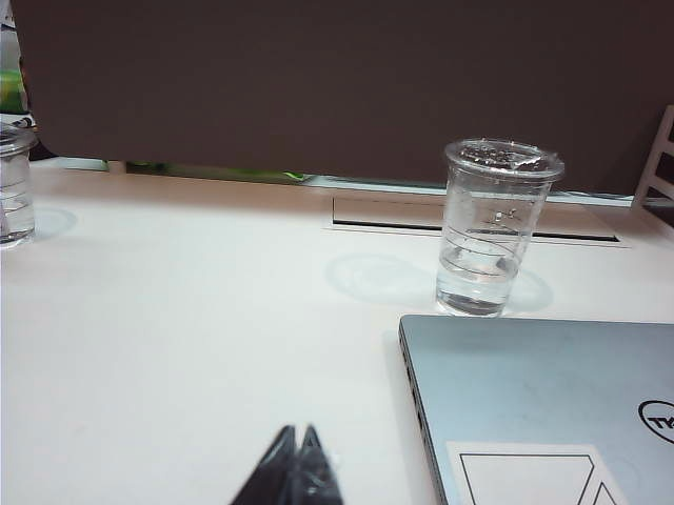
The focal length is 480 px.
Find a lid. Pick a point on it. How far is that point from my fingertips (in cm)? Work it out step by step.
Where the fingertips would meet: pixel (299, 445), depth ≈ 9.5 cm
Lid: pixel (497, 158), depth ≈ 37.9 cm
Forward = object depth - fingertip depth = 37.9 - 9.5 = 28.4 cm
Right of the fingertips ≈ 12.9 cm
Down from the fingertips ≈ -11.4 cm
Distance = √(forward² + right² + down²) = √(28.4² + 12.9² + (-11.4)²) = 33.2 cm
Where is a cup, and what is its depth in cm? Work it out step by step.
Position in the image: (17, 221)
Edge pixels: (18, 128), (18, 243)
Size in pixels = 243 - 128 = 115 px
Actual size ≈ 11.4 cm
Distance from the camera = focal length · actual size / size in pixels = 480 · 11.4 / 115 = 47.6 cm
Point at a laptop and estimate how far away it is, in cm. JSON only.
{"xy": [551, 412], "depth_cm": 30.6}
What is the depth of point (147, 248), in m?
0.502
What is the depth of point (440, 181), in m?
0.713
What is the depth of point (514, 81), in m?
0.642
